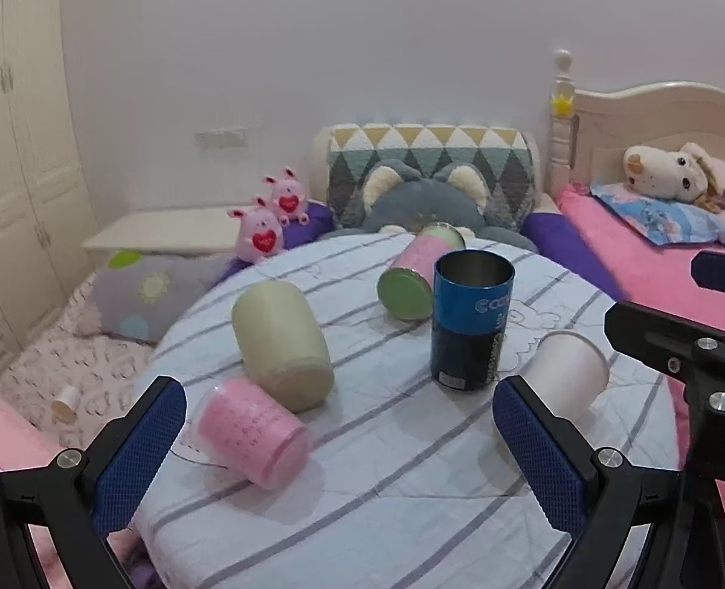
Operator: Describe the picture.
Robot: A two-jawed gripper is held over a round table with a striped cloth, where several cups and cans stand or lie, in a bedroom with plush toys and a pink bed.
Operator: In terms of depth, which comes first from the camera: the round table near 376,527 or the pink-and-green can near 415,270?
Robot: the round table
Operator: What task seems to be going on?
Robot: picking up or arranging cups
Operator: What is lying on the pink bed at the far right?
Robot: a white plush dog
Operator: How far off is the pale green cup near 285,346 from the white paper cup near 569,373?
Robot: 21.5 cm
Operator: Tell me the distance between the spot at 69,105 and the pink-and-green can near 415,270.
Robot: 199.1 cm
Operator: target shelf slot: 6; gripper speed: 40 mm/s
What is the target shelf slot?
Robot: 6
